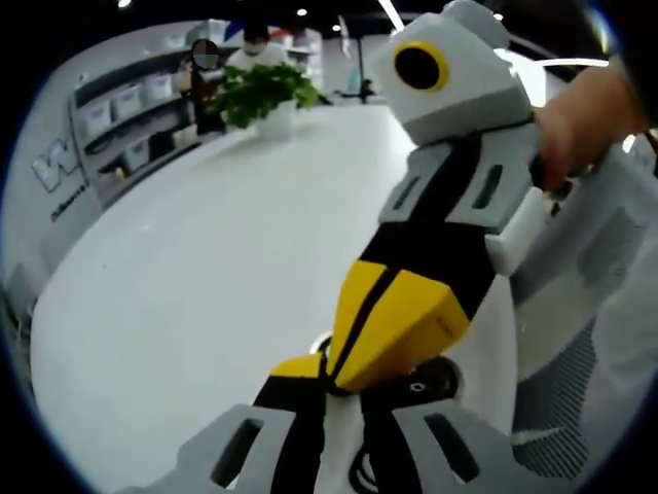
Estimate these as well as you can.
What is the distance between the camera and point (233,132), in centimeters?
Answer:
roughly 100.9 cm
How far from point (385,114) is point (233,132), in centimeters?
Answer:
roughly 83.6 cm
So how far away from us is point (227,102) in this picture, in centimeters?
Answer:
roughly 50.9 cm
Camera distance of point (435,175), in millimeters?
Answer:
roughly 92 mm
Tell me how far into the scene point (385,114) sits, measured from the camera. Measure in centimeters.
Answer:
roughly 94.1 cm
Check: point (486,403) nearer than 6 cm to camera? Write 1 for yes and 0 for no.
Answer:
0
